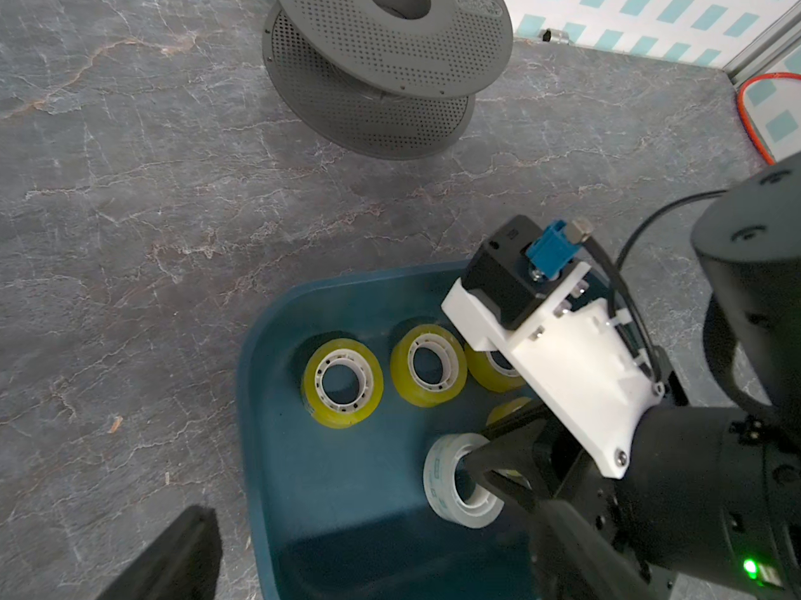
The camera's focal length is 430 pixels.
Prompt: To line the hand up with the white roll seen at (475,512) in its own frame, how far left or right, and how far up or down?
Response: The in-plane displacement from the gripper axis to the white roll seen at (475,512) amounts to 6.1 centimeters right and 12.7 centimeters down.

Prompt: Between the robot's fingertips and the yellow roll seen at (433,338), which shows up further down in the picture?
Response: The robot's fingertips are further down in the picture.

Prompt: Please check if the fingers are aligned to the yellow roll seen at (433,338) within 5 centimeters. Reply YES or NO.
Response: NO

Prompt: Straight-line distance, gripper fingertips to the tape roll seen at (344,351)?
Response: Close to 16.9 centimeters.

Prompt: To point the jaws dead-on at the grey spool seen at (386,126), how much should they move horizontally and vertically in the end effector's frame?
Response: The alignment correction needed for the grey spool seen at (386,126) in the gripper's frame is 1.6 centimeters right and 4.1 centimeters up.

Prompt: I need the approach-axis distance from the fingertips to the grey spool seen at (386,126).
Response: 31.9 centimeters from the fingertips.

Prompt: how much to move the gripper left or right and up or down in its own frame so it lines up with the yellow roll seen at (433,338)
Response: Move the gripper 4.4 centimeters right and 6.8 centimeters down.

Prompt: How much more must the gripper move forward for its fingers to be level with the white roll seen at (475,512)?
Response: Roughly 10.0 centimeters.

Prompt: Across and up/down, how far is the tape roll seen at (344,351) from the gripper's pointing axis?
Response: To line the gripper up with the tape roll seen at (344,351) in its own frame, it should move 1.5 centimeters left and 6.3 centimeters down.

